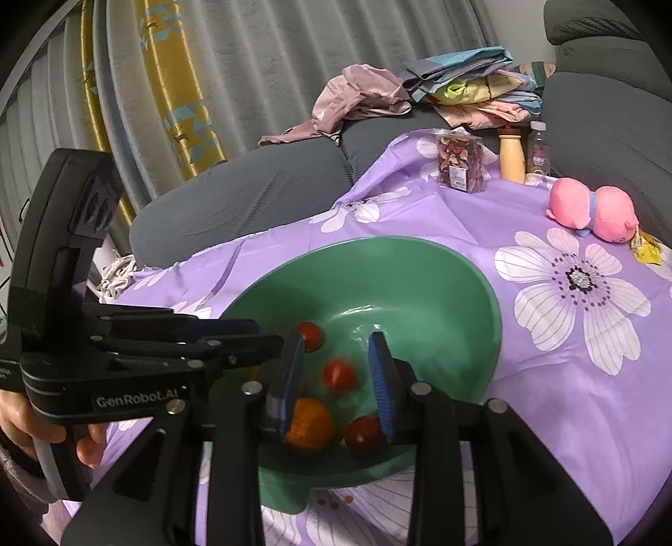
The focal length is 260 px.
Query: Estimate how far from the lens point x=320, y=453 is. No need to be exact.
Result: Roughly 0.14m.
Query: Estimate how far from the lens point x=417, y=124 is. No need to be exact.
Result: Roughly 0.54m.
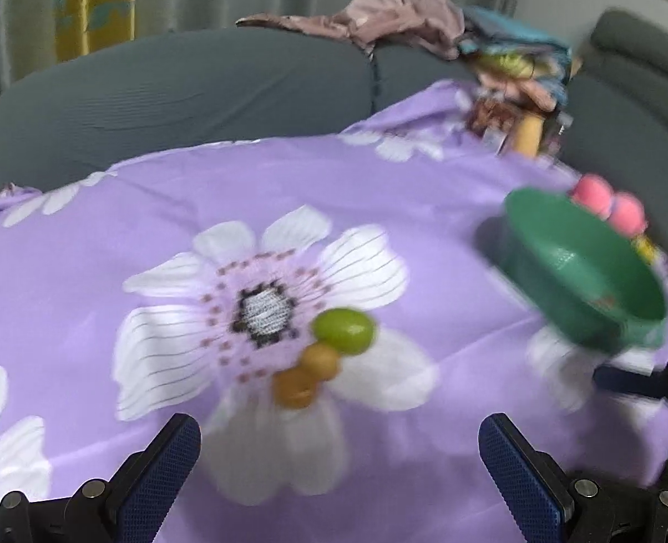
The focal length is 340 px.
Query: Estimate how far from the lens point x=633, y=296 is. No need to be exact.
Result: Roughly 0.28m.
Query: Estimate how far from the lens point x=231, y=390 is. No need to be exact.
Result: Roughly 0.20m.
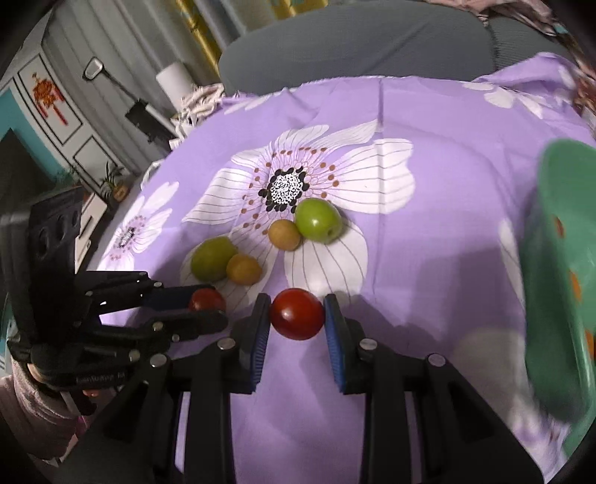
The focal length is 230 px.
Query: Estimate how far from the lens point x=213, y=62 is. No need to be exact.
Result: Roughly 0.83m.
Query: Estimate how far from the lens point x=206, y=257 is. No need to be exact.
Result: Roughly 0.18m.
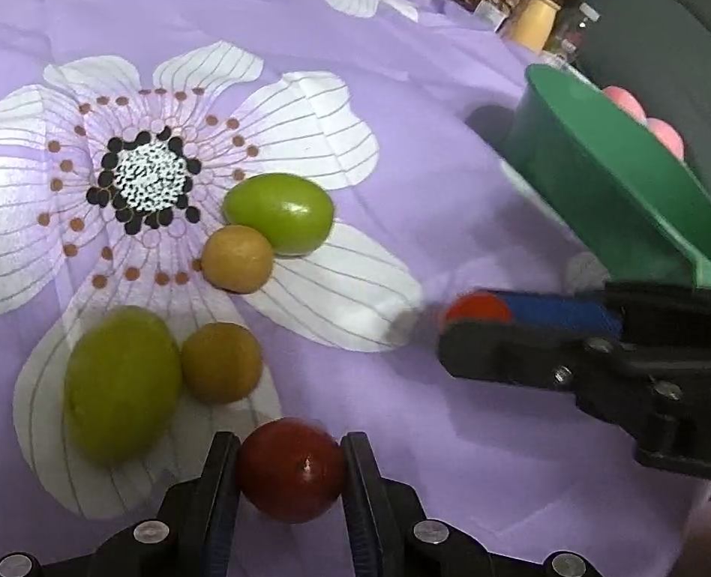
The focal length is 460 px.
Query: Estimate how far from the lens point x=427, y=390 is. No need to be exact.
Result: Roughly 0.18m.
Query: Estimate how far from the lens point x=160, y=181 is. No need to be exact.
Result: Roughly 0.18m.
